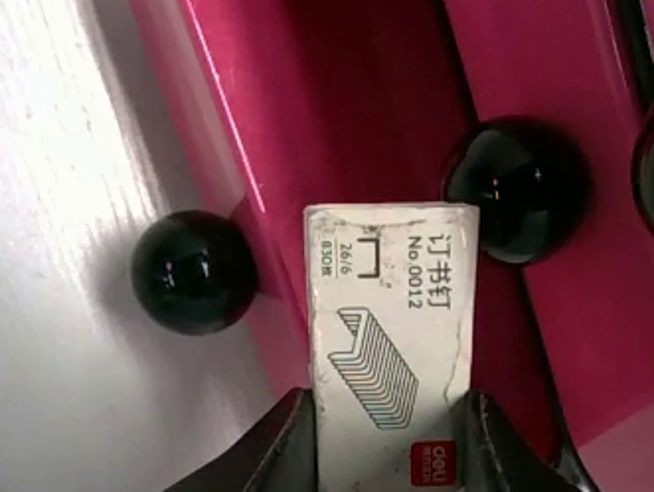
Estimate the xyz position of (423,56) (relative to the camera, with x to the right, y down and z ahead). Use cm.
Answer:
(2.8, -5.3, 22.1)

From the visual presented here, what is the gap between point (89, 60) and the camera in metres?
0.22

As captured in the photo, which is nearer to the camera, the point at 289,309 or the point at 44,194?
the point at 289,309

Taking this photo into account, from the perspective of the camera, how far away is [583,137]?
148 mm

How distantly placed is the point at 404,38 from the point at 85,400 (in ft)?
0.44

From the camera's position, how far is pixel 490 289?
8.04 inches

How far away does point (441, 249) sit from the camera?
13.5 cm

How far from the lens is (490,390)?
0.21 metres

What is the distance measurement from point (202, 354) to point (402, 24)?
109 millimetres

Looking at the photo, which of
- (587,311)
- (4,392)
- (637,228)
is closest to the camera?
(637,228)

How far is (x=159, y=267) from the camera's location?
0.610 ft

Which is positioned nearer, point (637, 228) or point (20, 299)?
point (637, 228)

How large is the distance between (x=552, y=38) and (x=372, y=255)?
5.5 cm

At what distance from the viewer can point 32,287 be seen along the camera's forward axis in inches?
8.37

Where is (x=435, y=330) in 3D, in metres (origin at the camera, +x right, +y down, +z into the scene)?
(0.019, 0.015, 0.136)

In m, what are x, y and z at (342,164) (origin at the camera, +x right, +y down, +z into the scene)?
(0.005, -0.023, 0.230)

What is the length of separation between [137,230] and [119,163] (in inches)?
0.73

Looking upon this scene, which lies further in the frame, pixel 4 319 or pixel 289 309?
pixel 4 319

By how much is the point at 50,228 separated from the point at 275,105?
0.225 ft

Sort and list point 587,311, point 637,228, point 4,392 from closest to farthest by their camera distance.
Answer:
point 637,228 < point 587,311 < point 4,392

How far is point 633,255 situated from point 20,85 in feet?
0.52

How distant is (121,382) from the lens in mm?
220

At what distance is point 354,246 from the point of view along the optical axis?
134 mm
